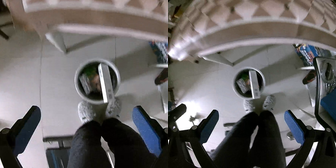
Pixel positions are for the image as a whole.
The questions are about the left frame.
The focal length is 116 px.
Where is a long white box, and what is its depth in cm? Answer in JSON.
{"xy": [105, 84], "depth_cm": 60.6}
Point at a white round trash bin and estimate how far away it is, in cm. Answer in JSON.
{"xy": [80, 91], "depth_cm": 62.8}
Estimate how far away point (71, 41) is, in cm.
90.2
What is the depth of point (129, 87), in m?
0.918
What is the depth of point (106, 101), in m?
0.585
